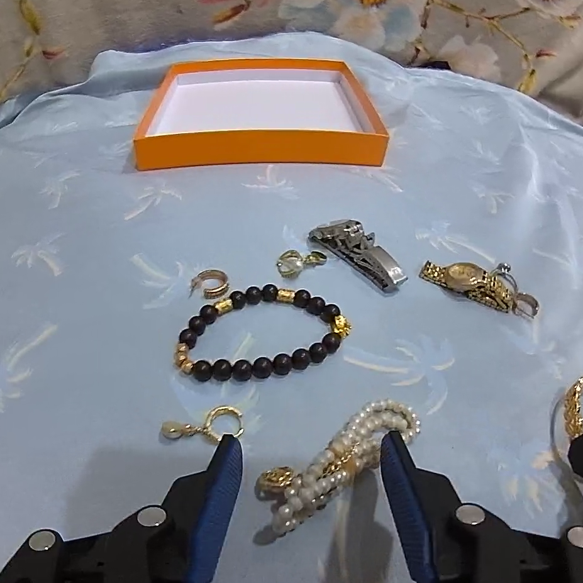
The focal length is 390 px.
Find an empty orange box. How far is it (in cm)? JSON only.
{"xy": [259, 112], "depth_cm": 35.8}
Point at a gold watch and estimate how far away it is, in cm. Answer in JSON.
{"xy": [475, 284], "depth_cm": 19.3}
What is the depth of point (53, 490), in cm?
11.3
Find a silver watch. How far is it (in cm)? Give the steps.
Pixel: (360, 246)
Edges: (350, 266), (373, 233)
Apparent span = √((373 - 350)² + (266 - 233)²) = 40 px
Actual span ≈ 2.2 cm
Depth = focal length × actual span / apparent span = 390 × 2.2 / 40 = 21.5 cm
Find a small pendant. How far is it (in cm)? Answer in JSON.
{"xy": [300, 260], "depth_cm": 20.1}
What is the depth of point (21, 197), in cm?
24.1
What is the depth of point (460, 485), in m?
0.130
